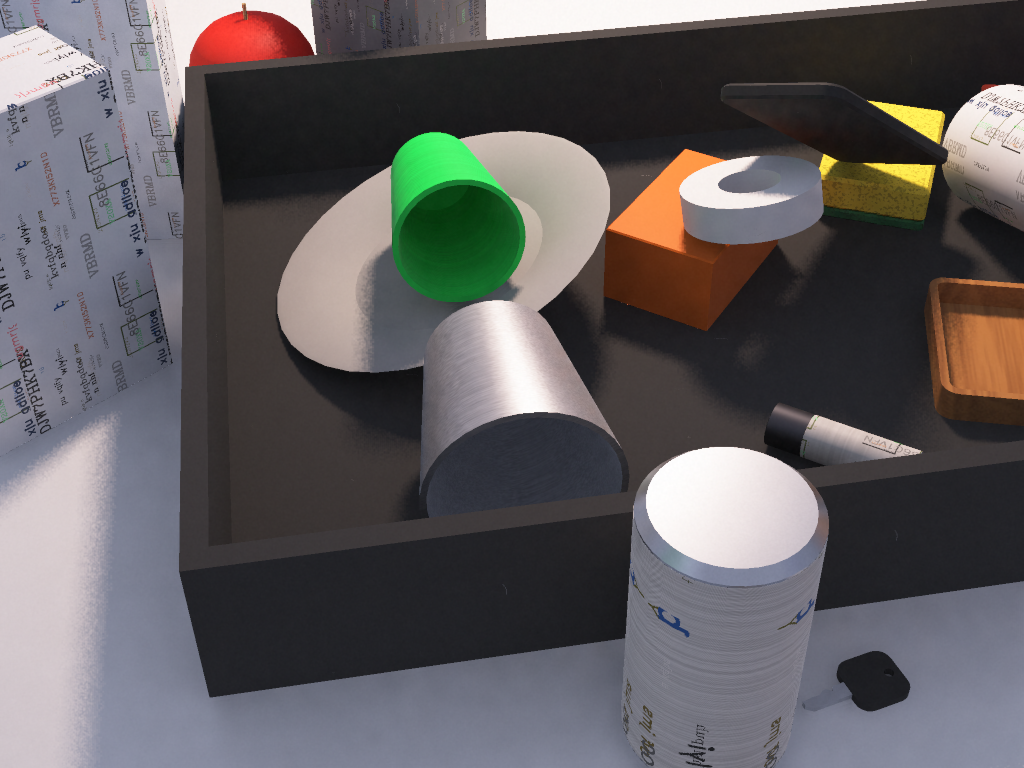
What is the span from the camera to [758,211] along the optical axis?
69.2 centimetres

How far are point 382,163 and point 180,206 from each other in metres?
0.133

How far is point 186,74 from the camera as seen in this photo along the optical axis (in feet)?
2.681

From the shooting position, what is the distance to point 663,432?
0.685 m

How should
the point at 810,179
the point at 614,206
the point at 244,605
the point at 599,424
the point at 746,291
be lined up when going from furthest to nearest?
the point at 614,206, the point at 746,291, the point at 810,179, the point at 599,424, the point at 244,605

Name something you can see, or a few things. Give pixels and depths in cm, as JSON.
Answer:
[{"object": "box", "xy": [674, 257], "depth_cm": 72.7}, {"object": "phone", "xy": [834, 122], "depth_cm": 72.5}]

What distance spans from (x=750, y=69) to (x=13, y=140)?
460mm

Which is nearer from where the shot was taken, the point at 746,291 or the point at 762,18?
the point at 746,291

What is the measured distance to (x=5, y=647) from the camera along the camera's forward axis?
0.592 metres

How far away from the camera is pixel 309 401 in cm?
70.6

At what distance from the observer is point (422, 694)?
0.571 m

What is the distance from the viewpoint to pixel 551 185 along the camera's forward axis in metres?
0.762

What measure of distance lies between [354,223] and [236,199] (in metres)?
0.091

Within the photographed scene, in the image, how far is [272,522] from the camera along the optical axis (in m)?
0.642

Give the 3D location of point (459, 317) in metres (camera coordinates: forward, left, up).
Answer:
(0.637, 0.024, 0.030)

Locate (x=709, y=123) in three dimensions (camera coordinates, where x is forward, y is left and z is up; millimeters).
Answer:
(897, -125, 165)

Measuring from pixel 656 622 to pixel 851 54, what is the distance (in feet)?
1.690

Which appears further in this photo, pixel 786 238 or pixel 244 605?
pixel 786 238
